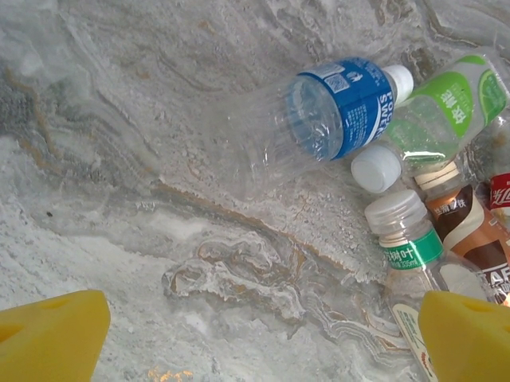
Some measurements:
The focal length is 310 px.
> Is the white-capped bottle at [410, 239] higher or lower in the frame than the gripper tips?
higher
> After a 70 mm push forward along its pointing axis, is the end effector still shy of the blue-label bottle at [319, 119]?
yes
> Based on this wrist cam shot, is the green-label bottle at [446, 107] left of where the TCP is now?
no
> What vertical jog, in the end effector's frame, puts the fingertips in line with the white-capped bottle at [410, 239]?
down: 51 mm
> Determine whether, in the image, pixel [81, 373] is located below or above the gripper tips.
below
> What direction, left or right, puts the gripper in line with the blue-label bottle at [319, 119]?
right
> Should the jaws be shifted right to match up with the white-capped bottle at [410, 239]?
yes
